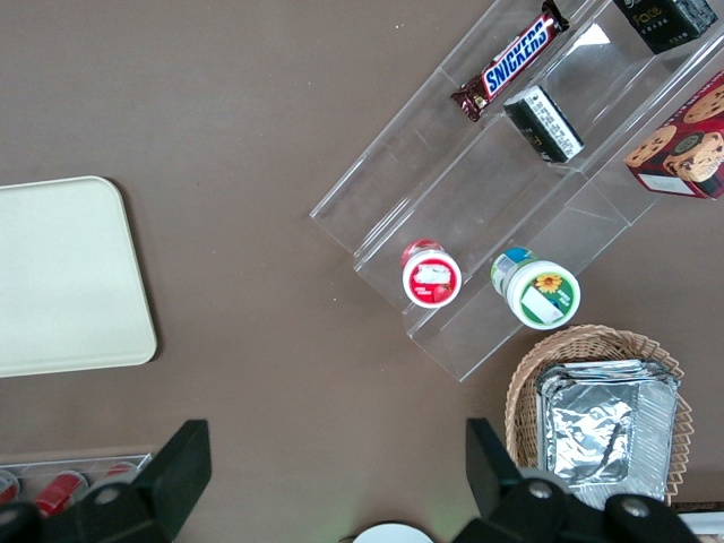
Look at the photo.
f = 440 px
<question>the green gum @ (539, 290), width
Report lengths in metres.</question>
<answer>I'd put it at 0.052m.</answer>
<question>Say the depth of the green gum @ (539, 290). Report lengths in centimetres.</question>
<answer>The depth is 34.9cm.</answer>
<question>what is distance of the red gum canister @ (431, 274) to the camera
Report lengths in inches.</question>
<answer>About 16.1in from the camera.</answer>
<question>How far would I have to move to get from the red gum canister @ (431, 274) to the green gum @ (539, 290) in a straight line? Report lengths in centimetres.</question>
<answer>Close to 9.9cm.</answer>
